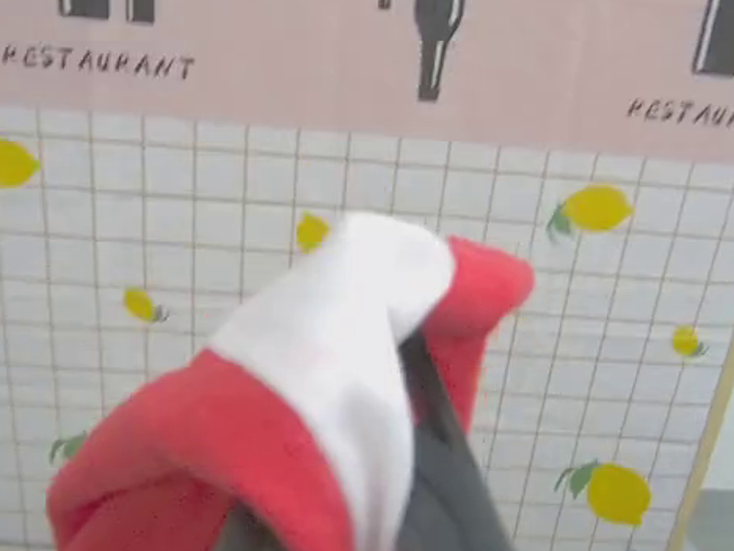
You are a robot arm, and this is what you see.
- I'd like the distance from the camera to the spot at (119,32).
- About 68.7 cm.
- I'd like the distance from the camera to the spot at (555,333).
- About 84.9 cm.
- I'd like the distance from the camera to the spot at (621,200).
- About 79.7 cm.
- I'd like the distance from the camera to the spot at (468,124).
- About 75.4 cm.
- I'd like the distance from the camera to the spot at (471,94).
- About 74.3 cm.
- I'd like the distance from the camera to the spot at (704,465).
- About 92.7 cm.
